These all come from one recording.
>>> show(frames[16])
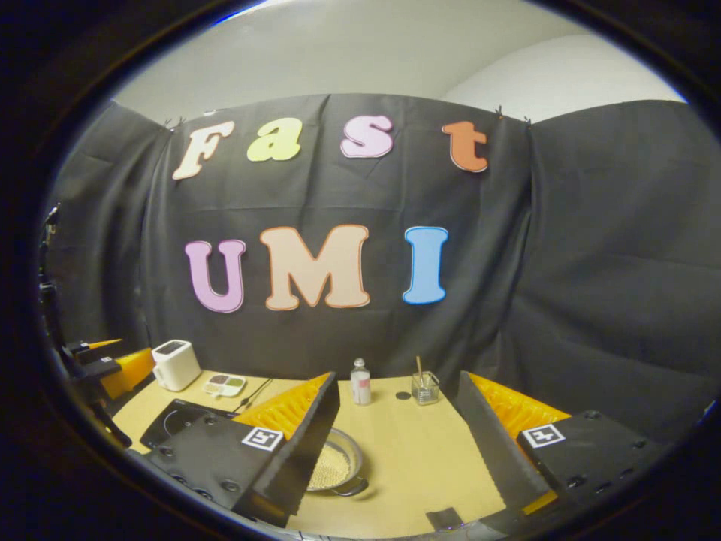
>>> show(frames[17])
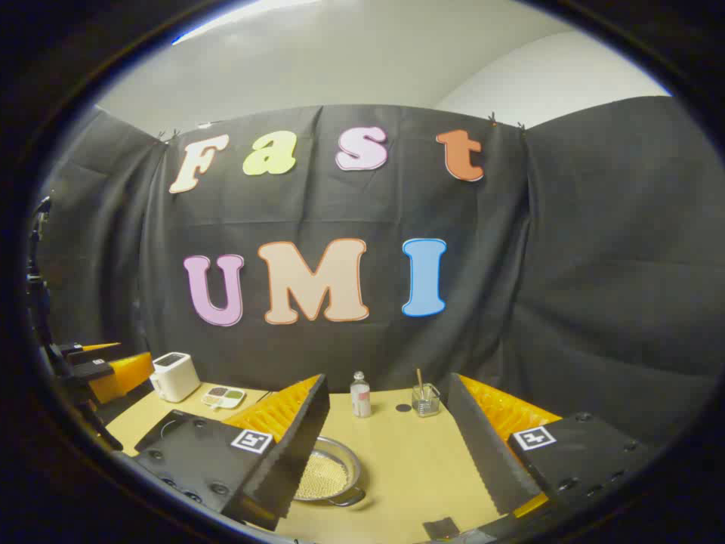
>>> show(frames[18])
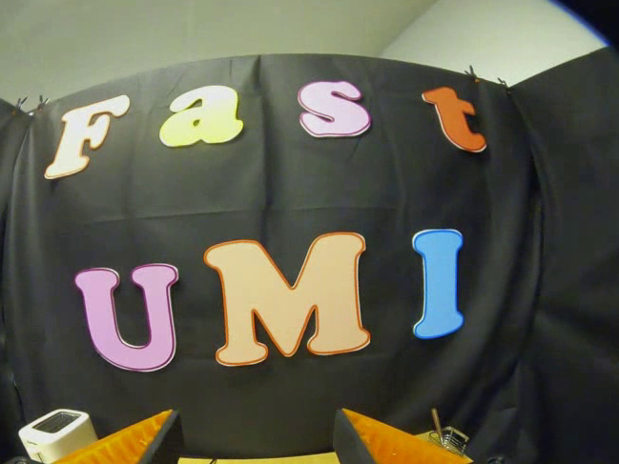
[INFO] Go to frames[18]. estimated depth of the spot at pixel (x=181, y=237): 0.603m
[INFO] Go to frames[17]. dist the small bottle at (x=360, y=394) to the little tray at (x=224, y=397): 0.592m
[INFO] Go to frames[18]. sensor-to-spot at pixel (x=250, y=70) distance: 0.742m
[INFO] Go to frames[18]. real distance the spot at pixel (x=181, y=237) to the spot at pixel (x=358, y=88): 0.621m
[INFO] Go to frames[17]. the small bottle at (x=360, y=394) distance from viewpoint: 0.678m
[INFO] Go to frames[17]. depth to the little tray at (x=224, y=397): 0.752m
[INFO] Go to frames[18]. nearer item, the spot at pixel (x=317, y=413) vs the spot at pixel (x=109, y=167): The spot at pixel (x=317, y=413)
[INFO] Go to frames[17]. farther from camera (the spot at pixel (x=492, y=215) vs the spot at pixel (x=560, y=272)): The spot at pixel (x=492, y=215)
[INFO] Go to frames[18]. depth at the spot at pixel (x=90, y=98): 0.740m
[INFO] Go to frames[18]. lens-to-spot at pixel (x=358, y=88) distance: 0.728m
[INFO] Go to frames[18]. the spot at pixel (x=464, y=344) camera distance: 0.591m
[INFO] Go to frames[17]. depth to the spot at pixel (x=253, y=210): 0.857m
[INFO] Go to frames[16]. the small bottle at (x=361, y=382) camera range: 0.693m
